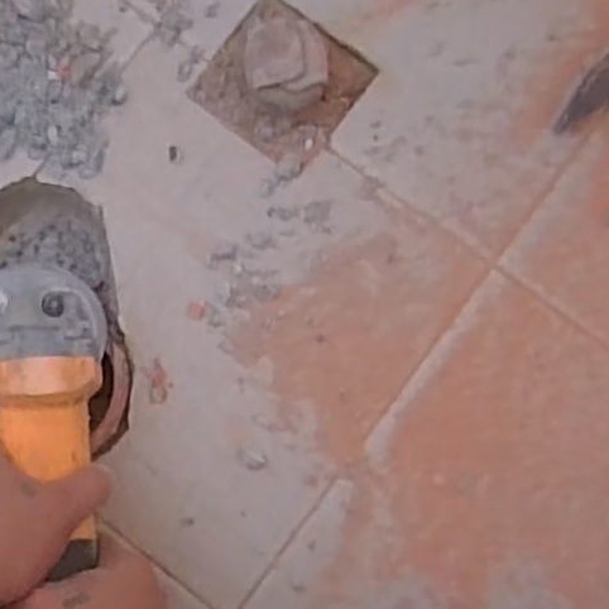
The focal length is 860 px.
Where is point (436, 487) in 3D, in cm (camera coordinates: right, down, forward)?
(8.9, 12.4, 59.0)

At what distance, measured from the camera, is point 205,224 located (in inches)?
23.92

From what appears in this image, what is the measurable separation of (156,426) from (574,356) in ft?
0.97

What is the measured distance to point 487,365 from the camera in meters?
0.60

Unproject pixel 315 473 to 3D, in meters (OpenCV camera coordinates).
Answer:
(0.007, 0.115, 0.586)

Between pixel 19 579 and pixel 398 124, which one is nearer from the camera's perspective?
pixel 19 579

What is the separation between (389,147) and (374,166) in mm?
18

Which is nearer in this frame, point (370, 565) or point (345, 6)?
point (370, 565)

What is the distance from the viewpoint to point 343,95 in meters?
0.63

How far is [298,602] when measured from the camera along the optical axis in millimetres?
574

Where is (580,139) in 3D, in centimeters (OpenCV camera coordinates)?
(20.0, -12.0, 63.3)

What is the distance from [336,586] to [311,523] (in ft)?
0.14

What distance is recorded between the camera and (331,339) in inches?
23.55

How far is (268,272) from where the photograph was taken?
60.3cm

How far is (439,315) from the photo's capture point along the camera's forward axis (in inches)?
23.90

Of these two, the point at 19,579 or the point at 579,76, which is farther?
the point at 579,76

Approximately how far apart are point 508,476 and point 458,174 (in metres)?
0.21

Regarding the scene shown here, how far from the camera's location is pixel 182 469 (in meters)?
0.58

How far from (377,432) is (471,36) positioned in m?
0.30

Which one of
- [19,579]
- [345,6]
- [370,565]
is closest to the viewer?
[19,579]

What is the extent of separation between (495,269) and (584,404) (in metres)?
0.11

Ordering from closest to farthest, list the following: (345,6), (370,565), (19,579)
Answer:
(19,579) → (370,565) → (345,6)

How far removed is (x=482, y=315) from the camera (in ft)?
1.99
